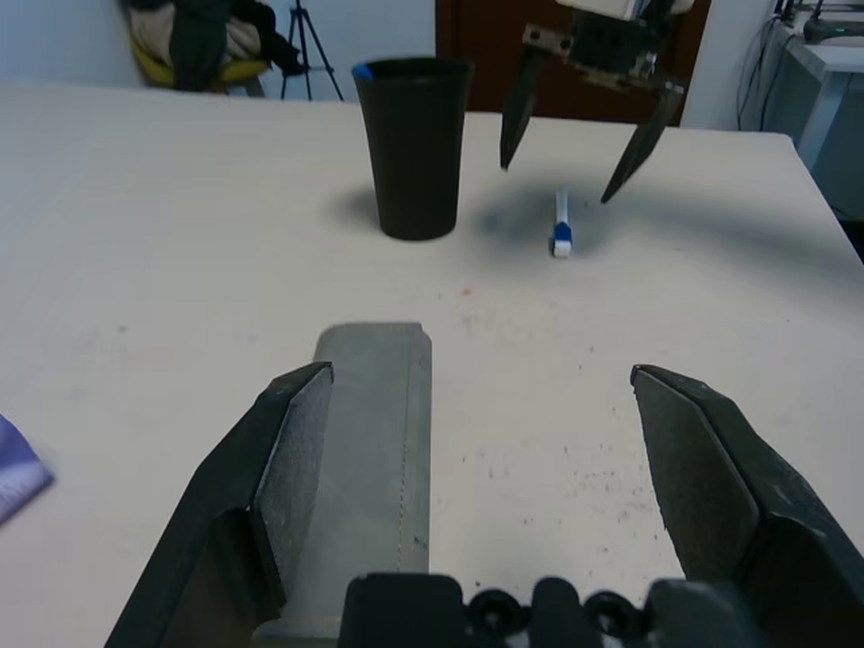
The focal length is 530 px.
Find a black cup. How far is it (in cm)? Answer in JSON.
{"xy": [412, 97], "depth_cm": 32.5}
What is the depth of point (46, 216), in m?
0.449
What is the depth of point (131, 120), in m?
0.691
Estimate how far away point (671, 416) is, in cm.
10.1
